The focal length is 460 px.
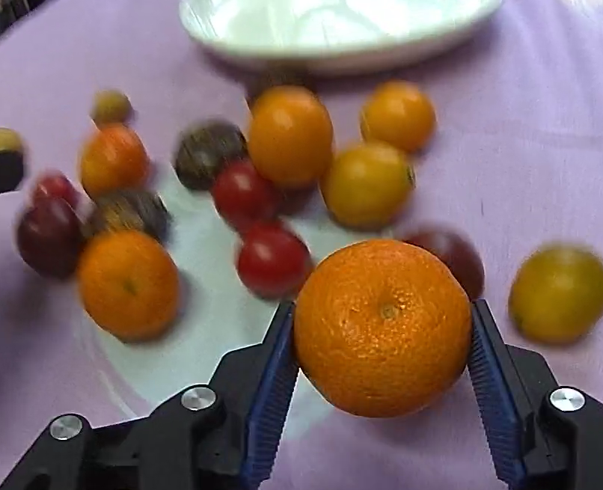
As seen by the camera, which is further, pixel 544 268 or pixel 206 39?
pixel 206 39

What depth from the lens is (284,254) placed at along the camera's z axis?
183 mm

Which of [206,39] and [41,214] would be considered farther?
[206,39]

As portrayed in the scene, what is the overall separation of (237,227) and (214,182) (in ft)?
0.104

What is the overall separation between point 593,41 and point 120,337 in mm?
356

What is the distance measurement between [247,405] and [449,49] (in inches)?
11.18

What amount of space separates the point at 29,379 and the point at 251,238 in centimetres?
13.4

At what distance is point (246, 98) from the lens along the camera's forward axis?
261mm

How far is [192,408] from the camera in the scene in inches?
3.04

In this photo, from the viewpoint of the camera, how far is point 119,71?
33.9 cm

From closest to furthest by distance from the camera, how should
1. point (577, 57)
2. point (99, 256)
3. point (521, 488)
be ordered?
point (521, 488)
point (99, 256)
point (577, 57)

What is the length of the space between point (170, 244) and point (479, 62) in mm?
223

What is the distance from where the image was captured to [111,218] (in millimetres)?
210

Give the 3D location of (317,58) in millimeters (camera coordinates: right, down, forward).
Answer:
(7, -106, 248)

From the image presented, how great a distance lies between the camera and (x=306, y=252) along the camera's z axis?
188mm

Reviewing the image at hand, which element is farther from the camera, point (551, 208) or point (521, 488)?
point (551, 208)

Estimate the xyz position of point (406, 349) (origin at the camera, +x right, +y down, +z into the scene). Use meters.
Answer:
(0.023, 0.023, 0.099)

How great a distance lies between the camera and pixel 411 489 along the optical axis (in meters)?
0.140

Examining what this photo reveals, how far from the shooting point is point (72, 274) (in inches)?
8.77

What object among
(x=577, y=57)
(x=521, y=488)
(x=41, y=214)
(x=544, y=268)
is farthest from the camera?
(x=577, y=57)

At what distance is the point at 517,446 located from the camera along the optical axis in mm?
66

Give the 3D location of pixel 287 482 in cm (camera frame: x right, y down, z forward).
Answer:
(-0.8, 8.4, 14.9)

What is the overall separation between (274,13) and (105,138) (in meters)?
0.189
